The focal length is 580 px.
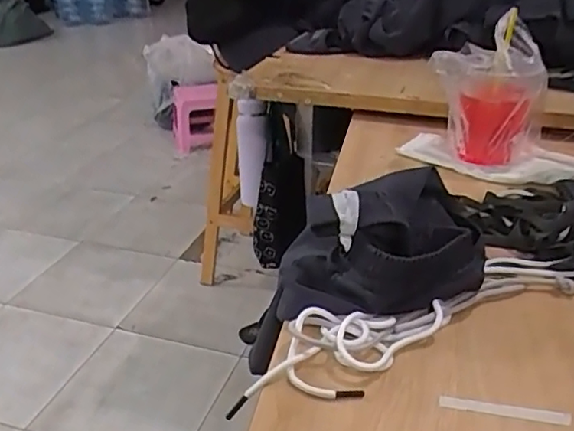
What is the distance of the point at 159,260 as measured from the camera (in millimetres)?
2034

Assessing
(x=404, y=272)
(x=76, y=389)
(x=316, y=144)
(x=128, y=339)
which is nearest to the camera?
(x=404, y=272)

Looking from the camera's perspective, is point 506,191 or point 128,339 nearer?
point 506,191

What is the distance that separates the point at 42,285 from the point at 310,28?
125.5 centimetres

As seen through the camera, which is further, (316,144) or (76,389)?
(76,389)

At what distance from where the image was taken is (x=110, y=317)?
1.78 metres

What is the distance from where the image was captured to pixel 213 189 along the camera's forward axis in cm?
184.7

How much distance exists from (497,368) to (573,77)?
78.0 centimetres

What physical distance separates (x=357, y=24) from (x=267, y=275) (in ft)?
3.02

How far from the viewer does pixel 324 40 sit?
4.370 ft

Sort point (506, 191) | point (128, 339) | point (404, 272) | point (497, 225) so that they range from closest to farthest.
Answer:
1. point (404, 272)
2. point (497, 225)
3. point (506, 191)
4. point (128, 339)

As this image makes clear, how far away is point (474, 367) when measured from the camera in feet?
1.63

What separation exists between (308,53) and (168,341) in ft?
2.98

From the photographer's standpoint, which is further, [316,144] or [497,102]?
[316,144]

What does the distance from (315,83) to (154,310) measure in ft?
3.34

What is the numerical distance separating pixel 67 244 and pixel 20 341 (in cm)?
50.4

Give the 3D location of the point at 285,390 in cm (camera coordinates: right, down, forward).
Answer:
(-0.1, 14.5, 47.5)

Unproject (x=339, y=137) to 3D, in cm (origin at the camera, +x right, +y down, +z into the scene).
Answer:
(10.8, -16.1, 122.1)

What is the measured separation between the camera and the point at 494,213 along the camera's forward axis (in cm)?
71.8

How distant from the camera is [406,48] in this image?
1294mm

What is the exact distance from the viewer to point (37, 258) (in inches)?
82.27

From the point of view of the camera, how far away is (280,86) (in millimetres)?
1081

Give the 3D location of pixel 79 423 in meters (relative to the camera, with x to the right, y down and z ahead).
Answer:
(-0.505, 0.507, 1.392)
